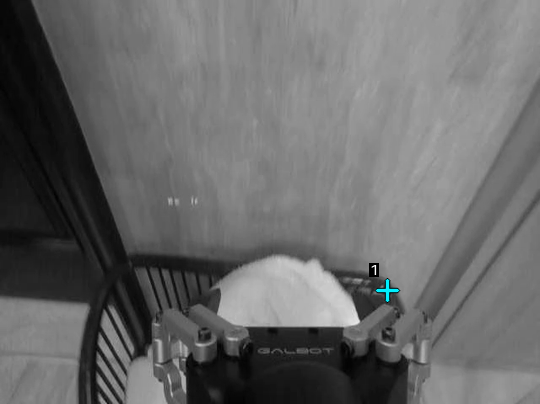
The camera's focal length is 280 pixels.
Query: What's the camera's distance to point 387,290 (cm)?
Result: 43 cm
